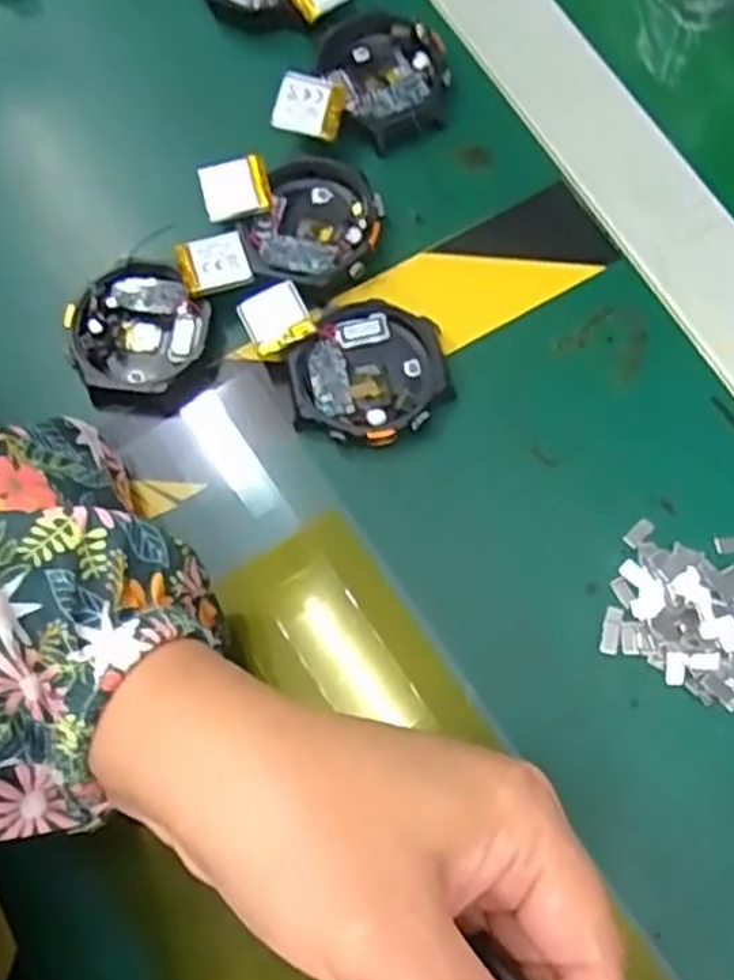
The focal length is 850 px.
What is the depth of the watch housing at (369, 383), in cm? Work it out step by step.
Edges: (285, 373), (450, 373)
Actual size ≈ 5.6 cm
Size in the image = 450 - 285 = 165 px
Distance from the camera = focal length * actual size / size in the image = 850 * 5.6 / 165 = 28.8 cm
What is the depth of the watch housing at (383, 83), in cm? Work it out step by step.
Edges: (358, 15), (418, 136)
Actual size ≈ 5.1 cm
Size in the image = sqrt((418 - 358)^2 + (136 - 15)^2) = 135 px
Distance from the camera = focal length * actual size / size in the image = 850 * 5.1 / 135 = 32.1 cm
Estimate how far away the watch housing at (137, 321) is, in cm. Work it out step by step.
Edges: (64, 326), (211, 326)
Actual size ≈ 5.1 cm
Size in the image = 211 - 64 = 147 px
Distance from the camera = focal length * actual size / size in the image = 850 * 5.1 / 147 = 29.5 cm
